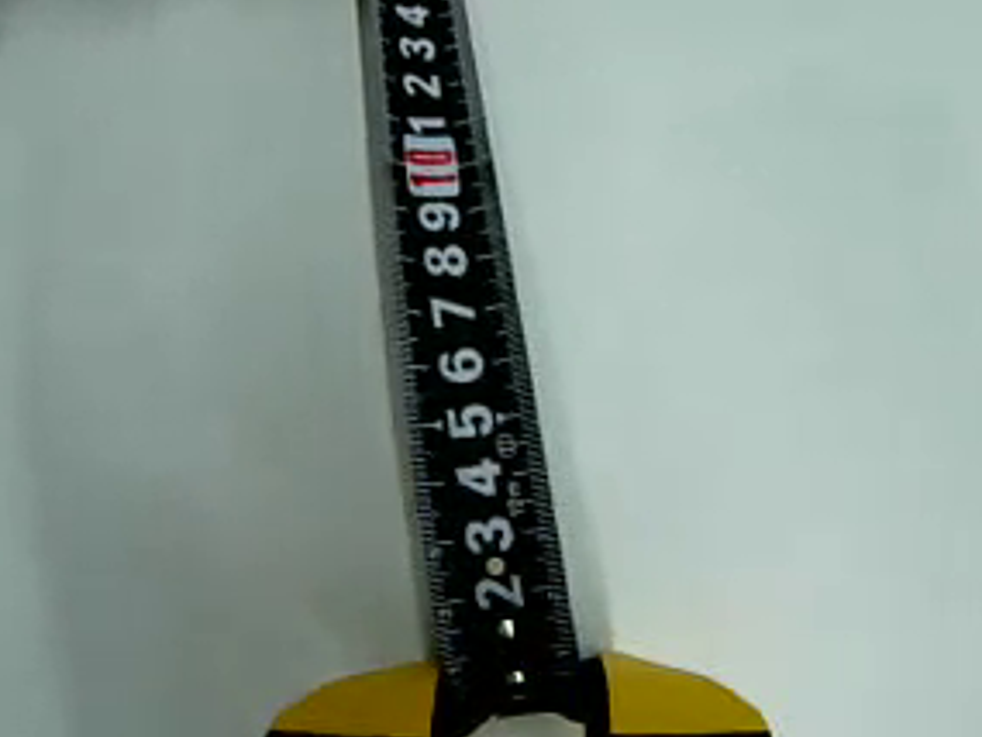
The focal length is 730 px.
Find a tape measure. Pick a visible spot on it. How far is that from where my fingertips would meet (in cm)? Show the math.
Where the fingertips would meet: pixel (541, 634), depth ≈ 12.5 cm
Tape measure: pixel (480, 487), depth ≈ 11.1 cm
Ahead = object depth − fingertip depth = 11.1 − 12.5 = -1.4 cm
Right of the fingertips ≈ -1.0 cm
Down from the fingertips ≈ -3.3 cm
Straight-line distance = √(ahead² + right² + down²) = √((-1.4)² + (-1.0)² + (-3.3)²) = 3.7 cm
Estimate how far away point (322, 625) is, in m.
0.13
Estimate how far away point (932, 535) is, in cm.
12.6
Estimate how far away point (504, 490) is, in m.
0.11
